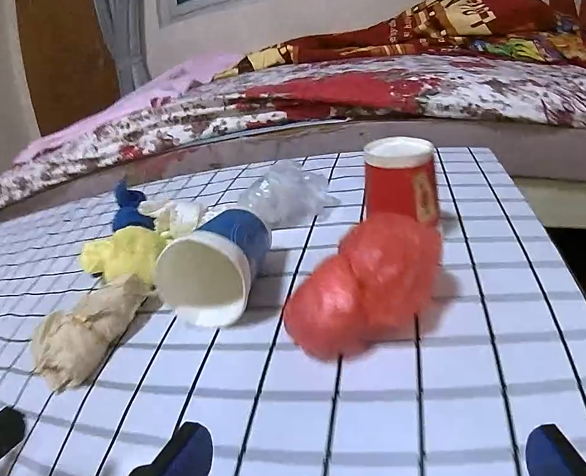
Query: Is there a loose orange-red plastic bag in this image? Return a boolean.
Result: True
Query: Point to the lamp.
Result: Lamp not visible.
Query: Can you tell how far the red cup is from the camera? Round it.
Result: 27 centimetres.
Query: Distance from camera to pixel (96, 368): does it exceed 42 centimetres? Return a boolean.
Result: False
